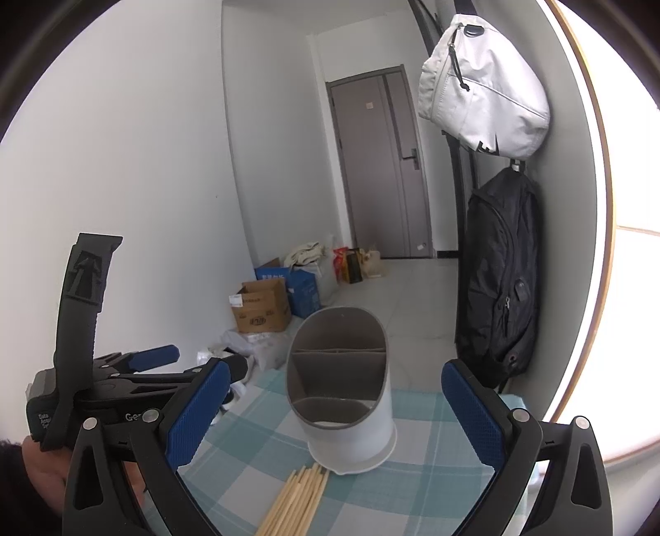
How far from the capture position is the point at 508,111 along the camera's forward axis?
24.9cm

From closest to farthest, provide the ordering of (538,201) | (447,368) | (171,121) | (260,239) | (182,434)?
(182,434)
(447,368)
(538,201)
(171,121)
(260,239)

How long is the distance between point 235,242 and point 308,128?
139.0cm

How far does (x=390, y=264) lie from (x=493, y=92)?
7.087 ft

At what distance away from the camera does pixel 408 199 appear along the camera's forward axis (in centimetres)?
232.3

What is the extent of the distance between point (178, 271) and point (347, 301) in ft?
3.650

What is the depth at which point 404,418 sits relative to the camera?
321mm

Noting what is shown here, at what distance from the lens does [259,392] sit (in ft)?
1.350

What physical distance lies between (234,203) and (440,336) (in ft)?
4.268

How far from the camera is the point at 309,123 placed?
1.986 metres

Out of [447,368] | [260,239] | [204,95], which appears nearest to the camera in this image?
[447,368]

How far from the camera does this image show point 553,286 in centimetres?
31.6

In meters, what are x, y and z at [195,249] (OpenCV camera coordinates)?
(-0.681, -0.175, 1.075)

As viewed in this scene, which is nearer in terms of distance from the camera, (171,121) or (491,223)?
(491,223)

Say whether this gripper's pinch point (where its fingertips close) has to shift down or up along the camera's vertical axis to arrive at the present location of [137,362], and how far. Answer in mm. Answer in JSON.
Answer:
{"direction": "down", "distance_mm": 29}

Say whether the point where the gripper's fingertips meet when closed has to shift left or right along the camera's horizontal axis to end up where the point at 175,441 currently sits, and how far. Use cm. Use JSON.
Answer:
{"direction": "left", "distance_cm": 5.2}

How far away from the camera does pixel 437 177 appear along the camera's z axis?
2.105 meters

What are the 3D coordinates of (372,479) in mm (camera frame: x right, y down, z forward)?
(40, 228, 235)

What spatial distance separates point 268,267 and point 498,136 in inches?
53.40

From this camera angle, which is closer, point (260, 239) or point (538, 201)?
point (538, 201)

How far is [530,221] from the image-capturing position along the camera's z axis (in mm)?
340

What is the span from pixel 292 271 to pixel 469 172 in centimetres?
113.9

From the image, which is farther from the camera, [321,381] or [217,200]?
[217,200]

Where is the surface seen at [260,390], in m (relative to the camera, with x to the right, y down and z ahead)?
(-0.141, 0.188, 0.418)

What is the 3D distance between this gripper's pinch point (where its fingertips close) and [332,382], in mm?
163

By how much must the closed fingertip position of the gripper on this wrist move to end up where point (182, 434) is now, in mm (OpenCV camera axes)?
(-51, 12, -68)

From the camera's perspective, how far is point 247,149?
4.450 ft
